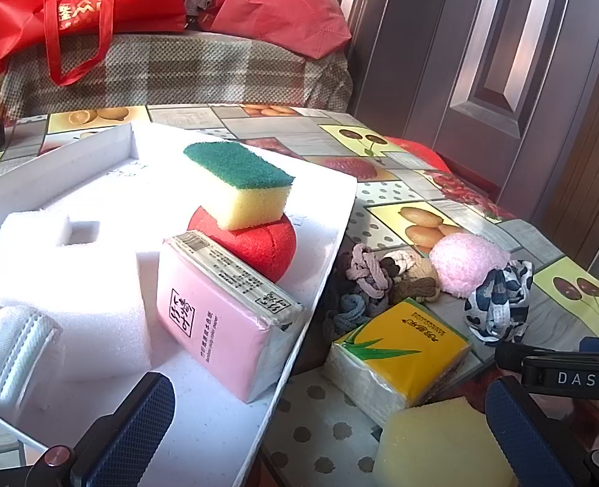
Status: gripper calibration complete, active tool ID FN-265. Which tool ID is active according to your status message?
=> The active tool ID is FN-265.
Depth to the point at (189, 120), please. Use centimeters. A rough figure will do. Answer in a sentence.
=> The camera is 53 centimeters from the point at (189, 120).
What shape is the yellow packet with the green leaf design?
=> A rectangular block.
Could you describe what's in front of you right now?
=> I see a table with a patterned, fruit-themed covering, and a shallow white tray holding a sponge, a red round object, a pink and white packet and some white foam pieces. Beside the tray are a yellow packet, a pale yellow sponge-like piece, a fluffy pink ball and some hair ties. Behind the table there is plaid fabric with red bags on it, and a dark panelled door.
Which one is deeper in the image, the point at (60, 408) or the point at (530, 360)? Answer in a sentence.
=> It would be the point at (530, 360).
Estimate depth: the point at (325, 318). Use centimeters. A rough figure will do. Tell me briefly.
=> 21 centimeters, roughly.
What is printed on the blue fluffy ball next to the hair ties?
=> The fluffy ball is pink, not blue, and I see no print on it.
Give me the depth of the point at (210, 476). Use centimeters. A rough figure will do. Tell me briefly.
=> Estimated at 13 centimeters.
